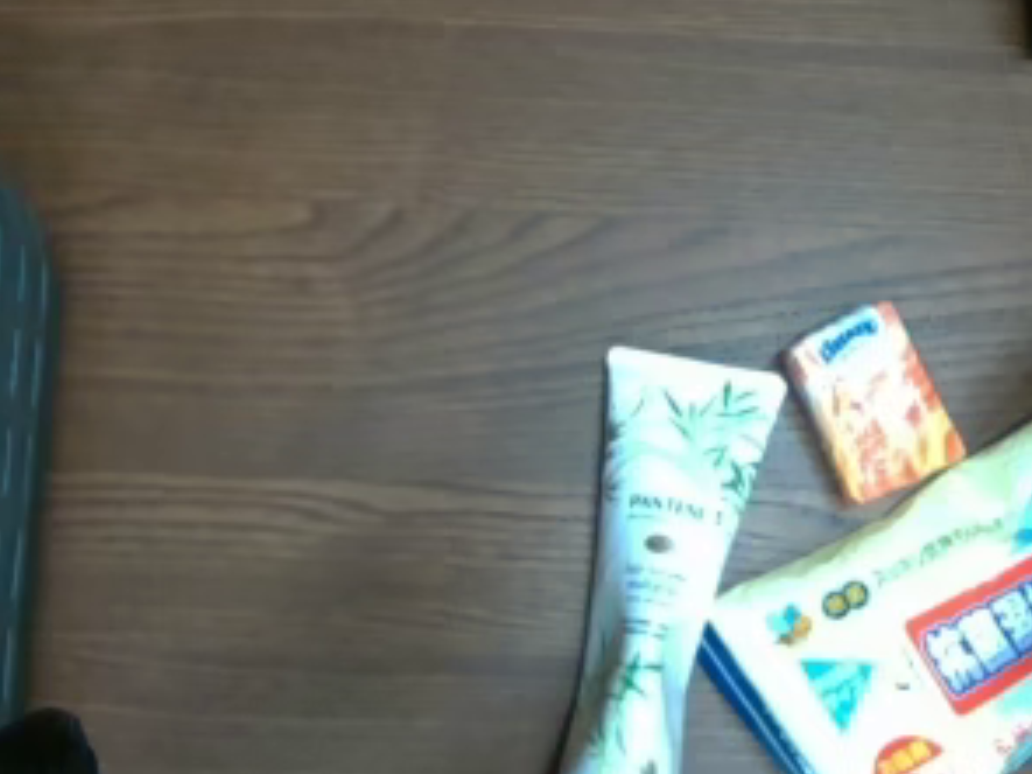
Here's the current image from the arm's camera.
**Is the orange box @ (858, 372) small enough across to fit between gripper fingers set to 10cm? Yes or no?**
yes

**Toward which side of the frame must the orange box @ (858, 372) be moved to get to the white Pantene tube @ (687, 408)? Say left or right.**
left

